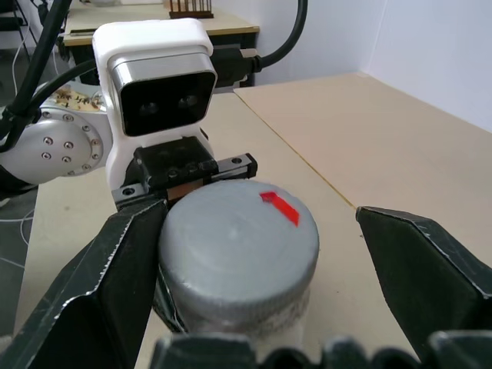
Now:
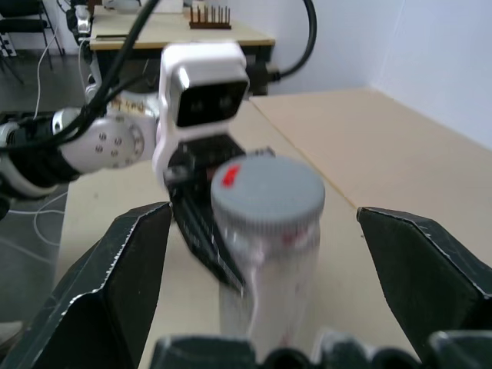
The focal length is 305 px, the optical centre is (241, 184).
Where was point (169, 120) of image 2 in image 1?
[119, 123]
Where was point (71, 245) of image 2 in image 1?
[36, 268]
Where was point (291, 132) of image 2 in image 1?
[280, 124]
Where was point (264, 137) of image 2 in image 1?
[252, 132]
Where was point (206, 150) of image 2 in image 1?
moved
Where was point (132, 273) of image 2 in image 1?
on the gripper
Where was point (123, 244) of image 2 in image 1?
on the gripper
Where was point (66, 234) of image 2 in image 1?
[32, 254]
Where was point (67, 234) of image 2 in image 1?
[33, 254]
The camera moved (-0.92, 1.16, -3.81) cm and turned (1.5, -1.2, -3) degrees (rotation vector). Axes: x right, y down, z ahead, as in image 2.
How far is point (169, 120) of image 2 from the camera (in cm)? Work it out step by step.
Match in image 1: (119, 123)
Lens distortion: small
With the camera's turn undone = (119, 123) rotated by (-1.5, 1.2, 3) degrees = (130, 126)
Disparity in x = 130 - 169 = -39 px
Pixels from centre = 130 - 241 = -111 px
Depth = (focal length · move right - pixels from centre · move ahead) / disparity = (305 · (-0.92) - (-111) · (-3.81)) / (-39) = (-280.6 - 422.91) / (-39) = -703.51 / (-39) = 18.0 cm
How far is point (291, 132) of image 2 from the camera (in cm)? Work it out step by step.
Match in image 1: (280, 124)
Lens distortion: small
With the camera's turn undone = (280, 124) rotated by (-1.5, 1.2, 3) degrees = (289, 134)
Disparity in x = 289 - 291 = -2 px, too small to triangulate
Estimated depth ≈ 60.5 cm
